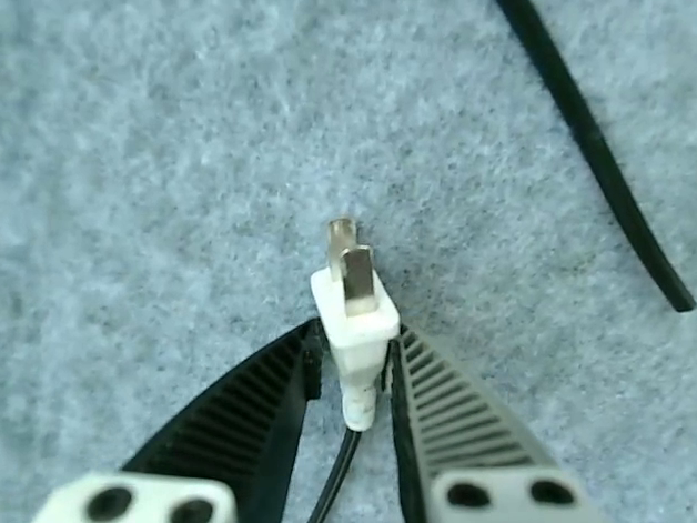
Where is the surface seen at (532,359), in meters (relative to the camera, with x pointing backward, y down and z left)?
(-0.137, 0.027, -0.050)

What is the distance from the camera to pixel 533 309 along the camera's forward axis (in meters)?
0.13

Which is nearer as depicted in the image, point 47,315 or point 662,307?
point 47,315

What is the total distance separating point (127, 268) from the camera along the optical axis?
10.4cm

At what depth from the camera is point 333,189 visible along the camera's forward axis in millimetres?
105

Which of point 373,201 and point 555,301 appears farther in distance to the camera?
point 555,301

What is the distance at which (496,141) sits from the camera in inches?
4.23

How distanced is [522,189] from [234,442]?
80 millimetres

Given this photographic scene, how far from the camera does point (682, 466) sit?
172 mm

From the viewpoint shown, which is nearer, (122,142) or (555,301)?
(122,142)

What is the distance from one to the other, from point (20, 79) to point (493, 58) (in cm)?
8.6

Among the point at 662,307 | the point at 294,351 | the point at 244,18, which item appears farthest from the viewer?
the point at 662,307

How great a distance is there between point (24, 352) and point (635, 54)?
0.14 metres

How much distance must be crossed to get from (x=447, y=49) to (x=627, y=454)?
142 mm

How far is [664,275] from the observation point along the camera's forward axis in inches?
4.87

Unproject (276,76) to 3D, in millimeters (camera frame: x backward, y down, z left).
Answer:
(-94, -34, 13)

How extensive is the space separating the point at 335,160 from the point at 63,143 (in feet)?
0.17

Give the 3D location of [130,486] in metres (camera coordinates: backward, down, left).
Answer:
(-0.072, 0.032, 0.031)

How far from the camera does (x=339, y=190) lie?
106 mm

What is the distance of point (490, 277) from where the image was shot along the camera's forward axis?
12.3 cm

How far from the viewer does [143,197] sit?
3.88 inches

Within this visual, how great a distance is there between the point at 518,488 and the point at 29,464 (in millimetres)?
114

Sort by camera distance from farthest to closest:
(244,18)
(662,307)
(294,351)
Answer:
1. (662,307)
2. (294,351)
3. (244,18)
